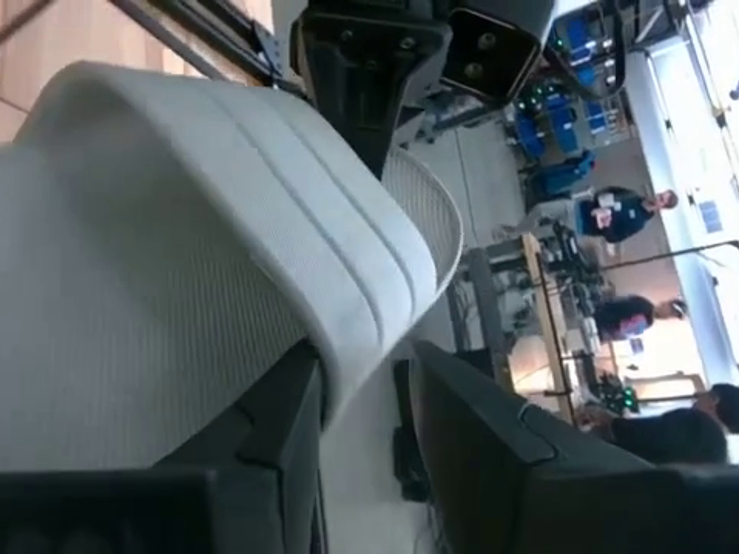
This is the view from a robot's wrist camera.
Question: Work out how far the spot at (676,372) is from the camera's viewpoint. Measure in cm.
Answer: 421.3 centimetres

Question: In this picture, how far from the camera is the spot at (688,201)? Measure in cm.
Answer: 479.4 centimetres

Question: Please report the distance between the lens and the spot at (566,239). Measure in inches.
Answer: 140.6 inches

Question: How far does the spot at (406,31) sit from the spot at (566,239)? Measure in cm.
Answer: 364.3 centimetres

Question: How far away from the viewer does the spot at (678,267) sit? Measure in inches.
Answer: 172.0 inches

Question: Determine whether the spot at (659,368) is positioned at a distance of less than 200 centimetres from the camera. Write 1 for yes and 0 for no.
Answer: 0

